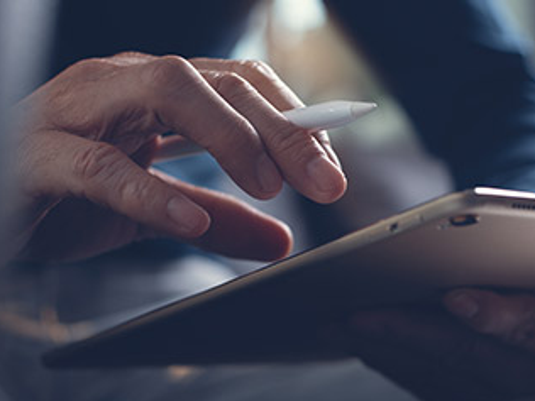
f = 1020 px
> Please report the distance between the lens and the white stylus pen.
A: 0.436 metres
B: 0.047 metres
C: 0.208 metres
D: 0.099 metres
A: 0.436 metres
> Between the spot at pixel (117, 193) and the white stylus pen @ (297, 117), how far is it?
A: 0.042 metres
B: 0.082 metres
B: 0.082 metres
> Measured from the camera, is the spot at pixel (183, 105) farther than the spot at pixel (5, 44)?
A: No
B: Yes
B: Yes
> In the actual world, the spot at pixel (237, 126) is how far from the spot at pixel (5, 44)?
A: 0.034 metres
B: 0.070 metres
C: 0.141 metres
C: 0.141 metres
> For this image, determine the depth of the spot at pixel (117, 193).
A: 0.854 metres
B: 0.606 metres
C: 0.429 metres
C: 0.429 metres
